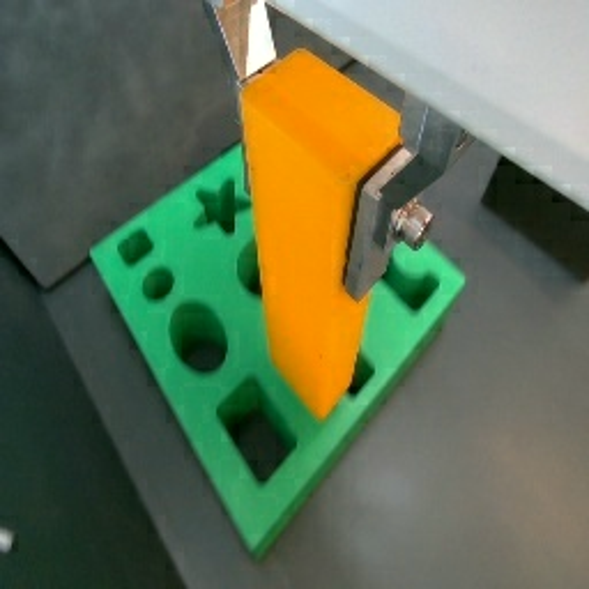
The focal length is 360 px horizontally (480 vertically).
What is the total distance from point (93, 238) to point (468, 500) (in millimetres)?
391

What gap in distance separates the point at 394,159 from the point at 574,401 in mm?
310

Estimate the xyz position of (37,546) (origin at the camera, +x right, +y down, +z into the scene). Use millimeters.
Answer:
(-121, 91, 173)

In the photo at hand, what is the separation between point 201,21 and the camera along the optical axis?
412 millimetres

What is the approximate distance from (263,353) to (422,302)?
154 mm

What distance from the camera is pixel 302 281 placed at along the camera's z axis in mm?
159

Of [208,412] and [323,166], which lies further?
[208,412]

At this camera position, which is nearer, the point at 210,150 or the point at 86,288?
the point at 86,288

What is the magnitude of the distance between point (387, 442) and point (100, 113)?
0.366 meters

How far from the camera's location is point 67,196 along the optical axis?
358mm

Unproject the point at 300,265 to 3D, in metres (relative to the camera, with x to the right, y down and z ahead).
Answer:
(0.005, -0.010, 0.153)

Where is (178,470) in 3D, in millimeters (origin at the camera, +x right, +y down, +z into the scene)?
(-86, 103, 284)

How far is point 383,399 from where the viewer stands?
0.968ft

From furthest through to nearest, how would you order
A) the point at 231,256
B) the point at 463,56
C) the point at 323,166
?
the point at 231,256
the point at 323,166
the point at 463,56

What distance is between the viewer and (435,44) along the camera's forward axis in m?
0.067

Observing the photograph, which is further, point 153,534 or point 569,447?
point 569,447

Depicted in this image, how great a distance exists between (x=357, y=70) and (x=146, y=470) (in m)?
0.486

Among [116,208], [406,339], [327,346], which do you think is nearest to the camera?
[327,346]

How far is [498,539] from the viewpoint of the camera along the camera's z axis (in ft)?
0.867

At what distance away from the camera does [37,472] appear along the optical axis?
0.669 feet

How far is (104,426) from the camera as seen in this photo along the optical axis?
29.7 cm

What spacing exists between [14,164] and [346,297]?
13.47 inches

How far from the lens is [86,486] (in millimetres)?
231
